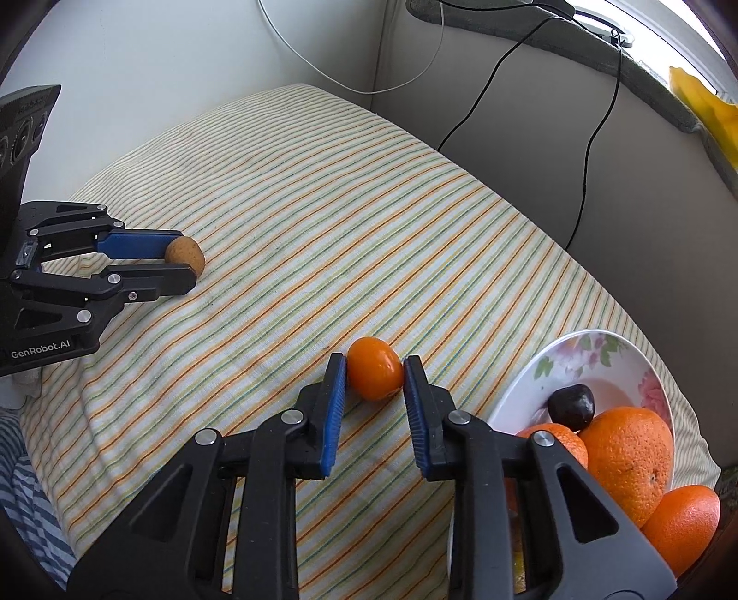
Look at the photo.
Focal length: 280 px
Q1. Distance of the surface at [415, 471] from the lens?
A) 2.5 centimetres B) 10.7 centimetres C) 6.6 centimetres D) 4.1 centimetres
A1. B

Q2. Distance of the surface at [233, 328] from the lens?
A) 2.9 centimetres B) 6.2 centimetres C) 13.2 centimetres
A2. C

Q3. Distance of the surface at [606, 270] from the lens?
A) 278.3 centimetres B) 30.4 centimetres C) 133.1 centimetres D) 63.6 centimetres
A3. B

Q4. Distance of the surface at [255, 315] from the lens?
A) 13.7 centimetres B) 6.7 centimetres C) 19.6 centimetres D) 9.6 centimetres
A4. A

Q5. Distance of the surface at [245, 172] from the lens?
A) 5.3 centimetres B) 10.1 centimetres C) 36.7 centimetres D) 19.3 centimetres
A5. D

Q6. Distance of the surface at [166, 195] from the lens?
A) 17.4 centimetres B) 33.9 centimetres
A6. A

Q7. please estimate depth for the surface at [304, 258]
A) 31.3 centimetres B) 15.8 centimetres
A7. B

